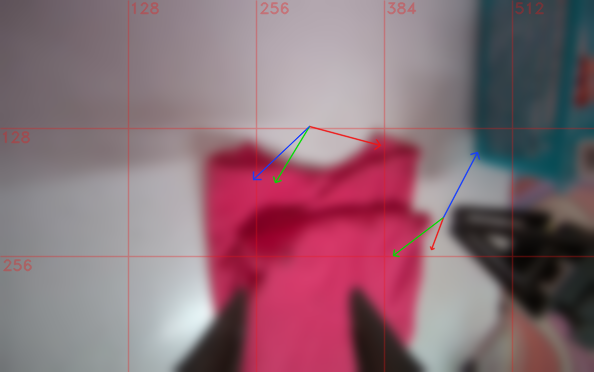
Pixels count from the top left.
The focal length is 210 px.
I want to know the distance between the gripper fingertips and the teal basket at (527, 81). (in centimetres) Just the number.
41.2
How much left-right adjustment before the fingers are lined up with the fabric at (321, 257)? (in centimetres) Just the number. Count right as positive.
2.2
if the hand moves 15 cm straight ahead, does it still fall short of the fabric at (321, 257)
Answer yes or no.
no
